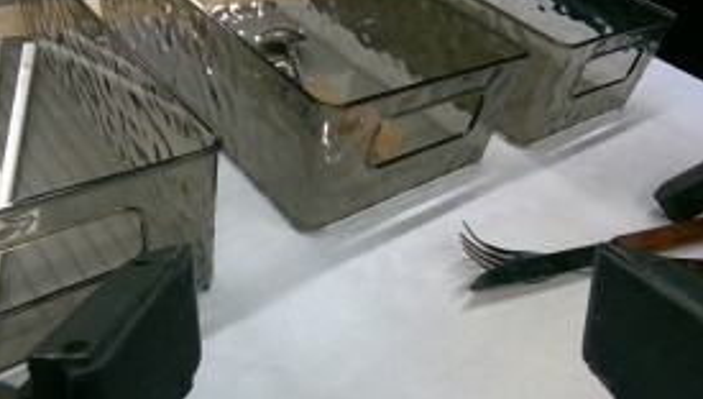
Q1. What's the z-distance of the point at x=540, y=42 from the camera? In cm, please.
A1. around 35.0 centimeters

Q2. dist the point at x=637, y=269 to the point at x=507, y=80? In cm, please.
A2. around 25.3 centimeters

Q3. Please tell me the depth of the point at x=295, y=34 as seen from the camera. In cm, please.
A3. around 41.8 centimeters

Q4. Looking at this photo, what's the depth of the point at x=354, y=139? In cm, please.
A4. around 26.0 centimeters

Q5. camera to the point at x=392, y=292 distance pls
In cm, please.
A5. around 26.7 centimeters

Q6. Estimate the distance between the camera and the point at x=637, y=269. In cm, please.
A6. around 8.6 centimeters

Q7. Compute the depth of the point at x=507, y=80 in camera coordinates. In cm, please.
A7. around 32.2 centimeters

Q8. How far apart, point to point, are the point at x=295, y=34 and the point at x=354, y=139? In cm, please.
A8. around 18.9 centimeters

